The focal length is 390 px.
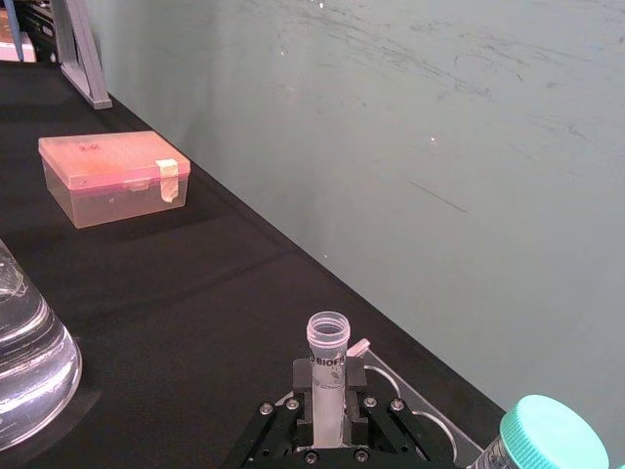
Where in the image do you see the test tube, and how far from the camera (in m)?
(329, 342), 0.144 m

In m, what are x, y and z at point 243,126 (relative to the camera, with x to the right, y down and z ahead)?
(-0.169, -0.272, 0.962)

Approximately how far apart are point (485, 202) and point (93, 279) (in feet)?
1.850

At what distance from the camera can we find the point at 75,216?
0.345 meters

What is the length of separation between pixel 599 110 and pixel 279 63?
1.934 feet

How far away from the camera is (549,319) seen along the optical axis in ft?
1.998

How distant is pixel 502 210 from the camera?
609 millimetres

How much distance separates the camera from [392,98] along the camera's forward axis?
0.678m

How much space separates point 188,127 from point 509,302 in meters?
0.954

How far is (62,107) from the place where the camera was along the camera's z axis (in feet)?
1.786

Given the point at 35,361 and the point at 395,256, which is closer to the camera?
the point at 35,361

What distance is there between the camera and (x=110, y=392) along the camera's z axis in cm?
24.2

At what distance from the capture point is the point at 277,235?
42.3cm

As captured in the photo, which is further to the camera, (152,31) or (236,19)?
(152,31)

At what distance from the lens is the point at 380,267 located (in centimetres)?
81.1

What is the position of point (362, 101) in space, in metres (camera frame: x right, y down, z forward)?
(0.096, -0.251, 0.719)

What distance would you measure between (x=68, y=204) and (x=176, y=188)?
3.88 inches

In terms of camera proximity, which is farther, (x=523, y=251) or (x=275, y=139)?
(x=275, y=139)
